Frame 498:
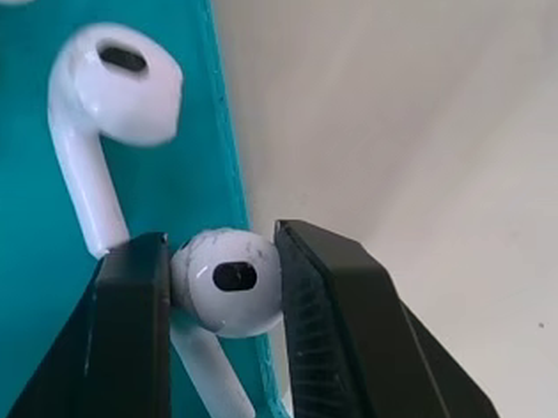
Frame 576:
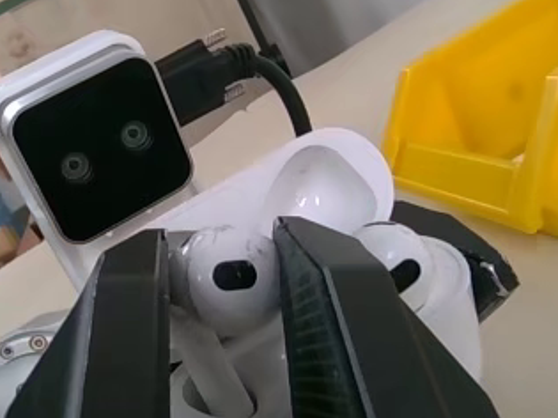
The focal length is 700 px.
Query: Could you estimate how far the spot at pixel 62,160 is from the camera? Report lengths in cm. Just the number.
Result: 17.0
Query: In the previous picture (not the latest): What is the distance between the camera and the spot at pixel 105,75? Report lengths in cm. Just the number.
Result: 10.3
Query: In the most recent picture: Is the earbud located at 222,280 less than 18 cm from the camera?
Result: yes
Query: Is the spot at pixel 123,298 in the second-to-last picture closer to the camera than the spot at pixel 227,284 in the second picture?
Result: yes
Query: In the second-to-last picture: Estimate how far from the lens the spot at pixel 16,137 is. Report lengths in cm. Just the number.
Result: 12.1
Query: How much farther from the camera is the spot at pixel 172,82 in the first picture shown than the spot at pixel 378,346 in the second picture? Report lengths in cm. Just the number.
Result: 4.1
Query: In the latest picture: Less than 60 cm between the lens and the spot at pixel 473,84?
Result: yes
